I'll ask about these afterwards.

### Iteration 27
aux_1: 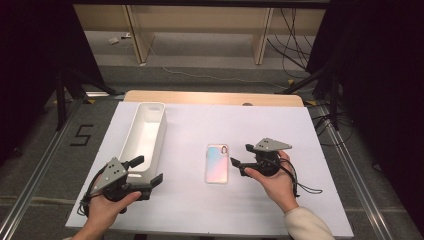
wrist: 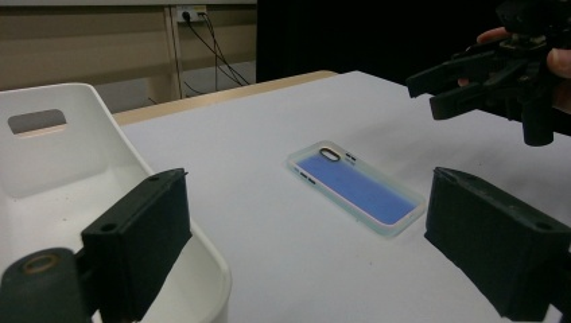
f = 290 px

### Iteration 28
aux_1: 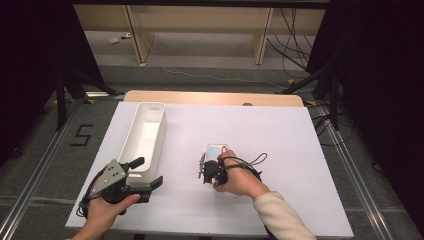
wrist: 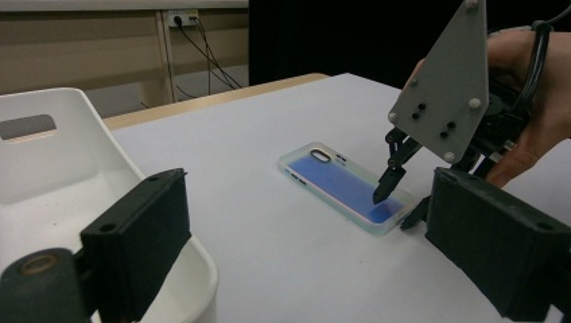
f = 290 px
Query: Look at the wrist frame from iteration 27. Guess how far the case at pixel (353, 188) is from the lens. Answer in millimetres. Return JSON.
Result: {"result_mm": 322}
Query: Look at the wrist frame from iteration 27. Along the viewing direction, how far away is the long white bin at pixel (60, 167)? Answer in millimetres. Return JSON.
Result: {"result_mm": 287}
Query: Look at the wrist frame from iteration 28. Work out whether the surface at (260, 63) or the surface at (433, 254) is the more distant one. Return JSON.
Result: {"result": "surface at (260, 63)"}
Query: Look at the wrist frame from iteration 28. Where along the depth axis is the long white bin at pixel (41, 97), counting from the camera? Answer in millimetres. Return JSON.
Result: {"result_mm": 262}
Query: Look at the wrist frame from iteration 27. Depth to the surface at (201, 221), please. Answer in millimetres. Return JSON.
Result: {"result_mm": 263}
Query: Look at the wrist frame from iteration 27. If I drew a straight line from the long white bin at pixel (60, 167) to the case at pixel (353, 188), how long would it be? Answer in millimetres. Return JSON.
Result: {"result_mm": 300}
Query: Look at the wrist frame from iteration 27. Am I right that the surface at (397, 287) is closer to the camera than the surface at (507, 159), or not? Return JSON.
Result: {"result": true}
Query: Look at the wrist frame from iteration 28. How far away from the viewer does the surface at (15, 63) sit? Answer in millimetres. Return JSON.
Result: {"result_mm": 1239}
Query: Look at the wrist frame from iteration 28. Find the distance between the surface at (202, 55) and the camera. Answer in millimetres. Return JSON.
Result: {"result_mm": 1720}
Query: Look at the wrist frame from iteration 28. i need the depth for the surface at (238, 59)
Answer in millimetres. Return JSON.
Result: {"result_mm": 1878}
